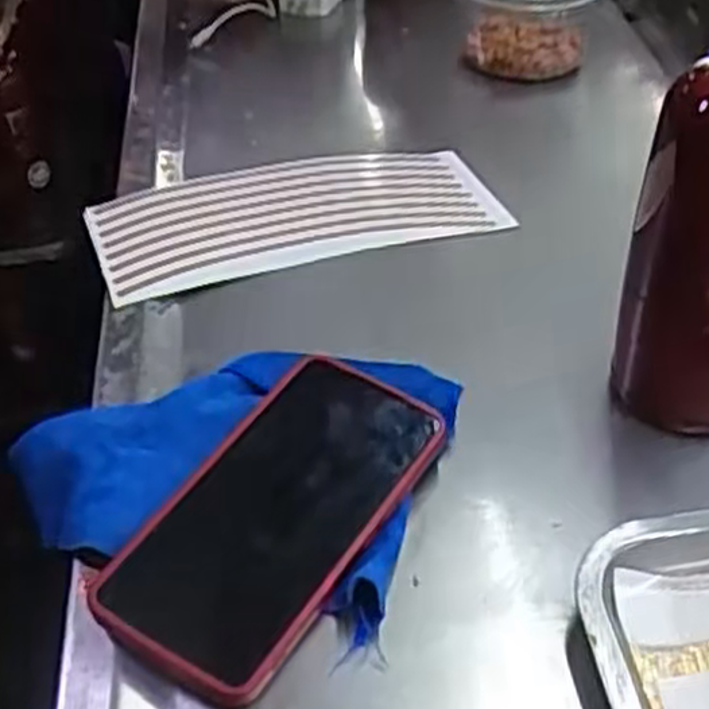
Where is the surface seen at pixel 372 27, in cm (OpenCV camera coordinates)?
(1.6, -28.0, 88.4)

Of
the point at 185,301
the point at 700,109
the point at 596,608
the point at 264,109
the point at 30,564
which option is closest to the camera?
the point at 596,608

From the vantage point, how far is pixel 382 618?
0.40 meters

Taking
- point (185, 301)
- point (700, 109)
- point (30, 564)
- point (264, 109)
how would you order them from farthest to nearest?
point (30, 564), point (264, 109), point (185, 301), point (700, 109)

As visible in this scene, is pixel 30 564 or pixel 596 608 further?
pixel 30 564

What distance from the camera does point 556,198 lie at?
890mm

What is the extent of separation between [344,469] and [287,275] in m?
0.21

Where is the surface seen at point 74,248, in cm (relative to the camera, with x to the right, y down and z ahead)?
(-26.3, -9.9, 96.0)

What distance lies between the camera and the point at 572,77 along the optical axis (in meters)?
0.82

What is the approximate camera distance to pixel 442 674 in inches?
15.44

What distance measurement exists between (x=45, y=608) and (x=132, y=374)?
78.4cm

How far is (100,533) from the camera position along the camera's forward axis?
426mm

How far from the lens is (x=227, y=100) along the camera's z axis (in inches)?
31.63

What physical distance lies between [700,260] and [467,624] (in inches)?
7.73

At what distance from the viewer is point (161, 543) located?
1.374ft

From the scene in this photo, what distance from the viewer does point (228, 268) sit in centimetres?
60.7

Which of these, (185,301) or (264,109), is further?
(264,109)

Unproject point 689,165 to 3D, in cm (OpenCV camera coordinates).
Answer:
(14.8, -8.3, 44.8)

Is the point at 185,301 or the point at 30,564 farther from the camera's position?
the point at 30,564

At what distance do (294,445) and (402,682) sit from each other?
119mm

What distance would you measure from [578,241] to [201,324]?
41.3 centimetres

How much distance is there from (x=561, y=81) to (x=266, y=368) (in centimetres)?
45.4

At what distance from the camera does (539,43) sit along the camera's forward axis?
32.86 inches
